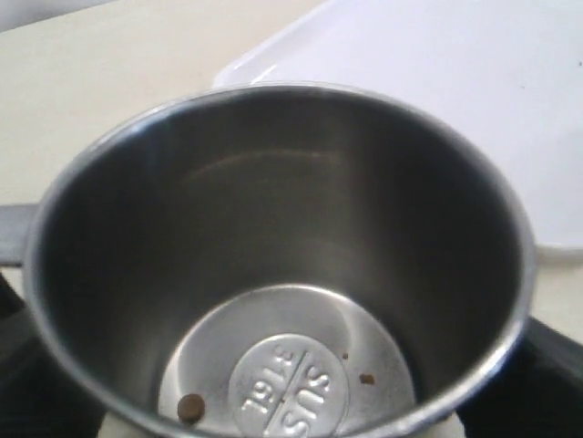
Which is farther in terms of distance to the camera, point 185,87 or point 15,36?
point 15,36

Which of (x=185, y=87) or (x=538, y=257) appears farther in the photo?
(x=185, y=87)

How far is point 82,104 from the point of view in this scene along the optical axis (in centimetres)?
24.4

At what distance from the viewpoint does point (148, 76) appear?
261mm

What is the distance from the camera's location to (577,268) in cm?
15.7

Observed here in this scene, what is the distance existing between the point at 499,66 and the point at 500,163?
8.1 cm

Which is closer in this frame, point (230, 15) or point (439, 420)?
point (439, 420)

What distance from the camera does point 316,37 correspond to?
27.7 cm

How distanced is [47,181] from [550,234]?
0.206 m

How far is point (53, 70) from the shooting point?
27.1 centimetres

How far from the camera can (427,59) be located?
0.836ft

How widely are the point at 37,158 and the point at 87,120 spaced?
0.106ft

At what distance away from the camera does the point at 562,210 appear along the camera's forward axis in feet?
0.568

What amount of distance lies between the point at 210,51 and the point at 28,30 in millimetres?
137

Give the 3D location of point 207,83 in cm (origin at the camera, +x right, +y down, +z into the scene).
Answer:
(-4.6, -6.4, 25.2)

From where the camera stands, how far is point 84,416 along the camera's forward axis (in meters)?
0.086

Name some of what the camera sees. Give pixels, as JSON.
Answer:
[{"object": "stray pellet", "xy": [190, 408]}]

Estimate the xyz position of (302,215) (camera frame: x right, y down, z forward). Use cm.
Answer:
(0.4, 0.5, 12.6)
